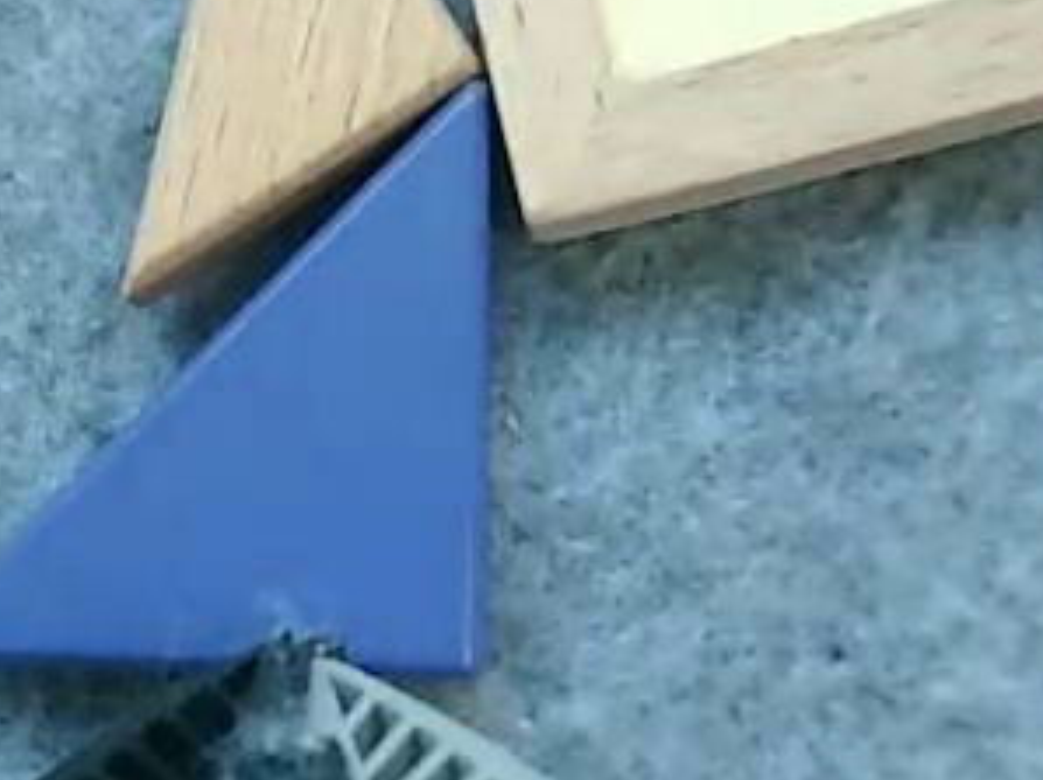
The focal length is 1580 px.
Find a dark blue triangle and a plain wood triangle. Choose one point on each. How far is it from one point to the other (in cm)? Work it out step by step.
Dark blue triangle: at (299, 470), depth ≈ 12.2 cm
Plain wood triangle: at (299, 26), depth ≈ 12.5 cm
Offset in the image plane ≈ 3.5 cm
Depth offset = 12.5 - 12.2 = 0.3 cm
Total distance = √(offset in the image plane² + depth offset²) = √(3.5² + 0.3²) = 3.5 cm
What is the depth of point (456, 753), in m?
0.10
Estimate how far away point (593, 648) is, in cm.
12.7
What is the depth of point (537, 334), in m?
0.13
